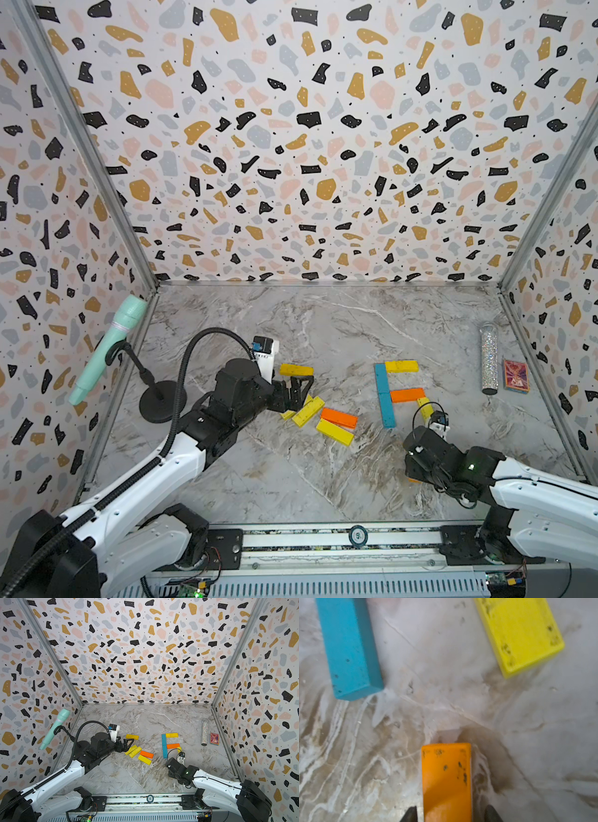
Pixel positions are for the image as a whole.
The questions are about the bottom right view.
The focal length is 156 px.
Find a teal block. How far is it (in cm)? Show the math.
Location: (347, 642)
Edge pixels: (324, 645), (373, 636)
Size in the image = √((373 − 324)² + (645 − 636)²) = 50 px
True size ≈ 3.2 cm
Depth = focal length × true size / size in the image = 156 × 3.2 / 50 = 10.0 cm
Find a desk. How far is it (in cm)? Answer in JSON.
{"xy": [593, 731], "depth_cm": 8.4}
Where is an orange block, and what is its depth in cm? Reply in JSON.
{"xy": [446, 779], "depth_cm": 8.3}
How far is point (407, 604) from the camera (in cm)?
10.7
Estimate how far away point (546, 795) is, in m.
0.089
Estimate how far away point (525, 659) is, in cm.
7.9
